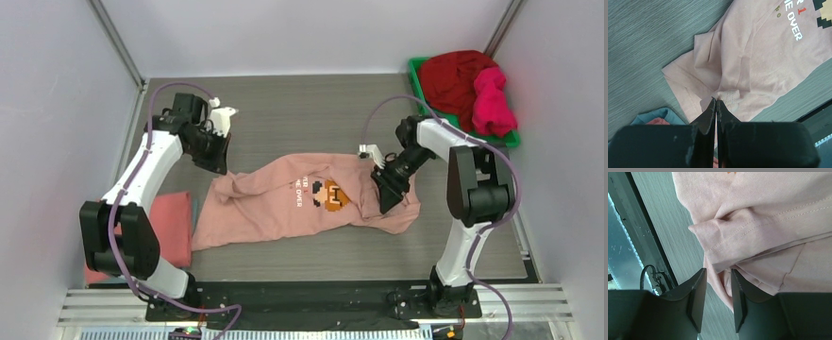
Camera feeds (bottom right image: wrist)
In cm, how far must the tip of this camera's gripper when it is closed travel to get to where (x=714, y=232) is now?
4.3

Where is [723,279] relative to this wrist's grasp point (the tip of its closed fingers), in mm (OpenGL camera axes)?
(6, -13, -27)

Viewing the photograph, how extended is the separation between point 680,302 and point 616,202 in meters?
0.379

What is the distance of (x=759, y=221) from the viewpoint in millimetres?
108

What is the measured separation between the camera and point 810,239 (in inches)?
4.03

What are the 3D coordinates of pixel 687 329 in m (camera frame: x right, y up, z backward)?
(-0.017, -0.039, -0.072)

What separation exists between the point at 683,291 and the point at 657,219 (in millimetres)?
215

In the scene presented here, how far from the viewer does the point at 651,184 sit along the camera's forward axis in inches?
8.88

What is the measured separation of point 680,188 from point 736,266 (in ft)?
0.344

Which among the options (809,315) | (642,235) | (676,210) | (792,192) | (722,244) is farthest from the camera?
(642,235)

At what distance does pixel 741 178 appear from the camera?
0.345 feet

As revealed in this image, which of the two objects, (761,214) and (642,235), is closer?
(761,214)

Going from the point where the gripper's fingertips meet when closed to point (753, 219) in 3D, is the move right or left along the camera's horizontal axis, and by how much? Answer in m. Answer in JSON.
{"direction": "right", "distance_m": 0.029}

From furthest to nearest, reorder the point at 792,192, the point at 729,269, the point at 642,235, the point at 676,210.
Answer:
the point at 642,235, the point at 676,210, the point at 729,269, the point at 792,192

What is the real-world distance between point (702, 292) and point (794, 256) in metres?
0.083

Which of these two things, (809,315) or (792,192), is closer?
(809,315)

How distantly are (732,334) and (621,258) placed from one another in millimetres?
423

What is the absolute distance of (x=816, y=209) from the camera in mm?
91

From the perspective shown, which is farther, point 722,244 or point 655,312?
point 722,244

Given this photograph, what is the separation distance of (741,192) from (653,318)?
10.5 cm

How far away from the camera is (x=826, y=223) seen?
9.1 centimetres

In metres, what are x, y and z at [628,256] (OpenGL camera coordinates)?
(-0.274, -0.001, -0.405)

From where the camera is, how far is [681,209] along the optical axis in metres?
0.206

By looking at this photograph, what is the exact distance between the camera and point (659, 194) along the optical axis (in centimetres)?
22.4

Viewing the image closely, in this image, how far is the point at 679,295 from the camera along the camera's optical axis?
0.254ft

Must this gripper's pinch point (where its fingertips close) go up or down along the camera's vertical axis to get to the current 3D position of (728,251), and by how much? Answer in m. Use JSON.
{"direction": "up", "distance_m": 0.022}

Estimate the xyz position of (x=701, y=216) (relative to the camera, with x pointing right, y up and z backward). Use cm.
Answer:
(-2.2, 4.4, -15.5)
